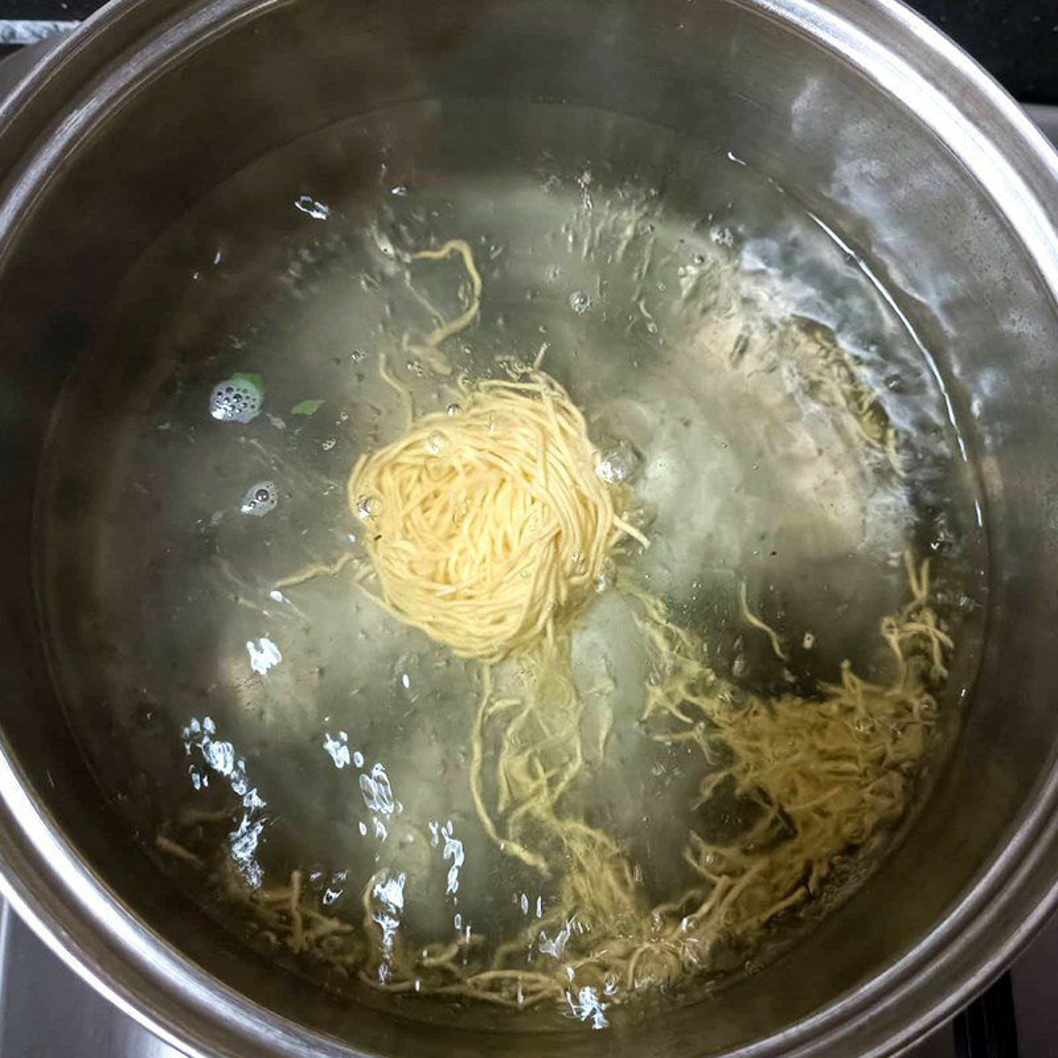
A string stretched from the spot at [405, 162] to the coiled yellow noodle at [488, 520] would measure 85 mm.
Looking through the camera, the coiled yellow noodle is about 265 mm away.
The vector from the spot at [115, 611] to the spot at [753, 544] has a length of 140 mm.
